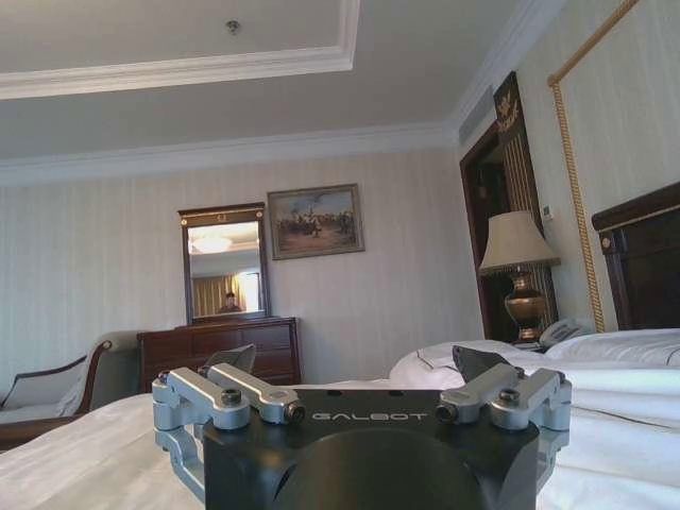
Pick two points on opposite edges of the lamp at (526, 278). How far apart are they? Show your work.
Actual size ≈ 56.6 cm
Edge pixels: (493, 216), (544, 312)
Apparent size = √((544 - 493)² + (312 - 216)²) = 109 px
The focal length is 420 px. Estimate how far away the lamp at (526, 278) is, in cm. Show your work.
Distance from the camera = focal length × actual size / apparent size = 420 × 56.6 / 109 = 218.1 cm
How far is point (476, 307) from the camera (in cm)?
336.1
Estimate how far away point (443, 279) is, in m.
3.391
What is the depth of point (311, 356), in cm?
328.4
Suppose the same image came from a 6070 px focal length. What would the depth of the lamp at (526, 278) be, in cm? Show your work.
Distance from the camera = focal length × actual size / apparent size = 6070 × 56.6 / 109 = 3151.9 cm
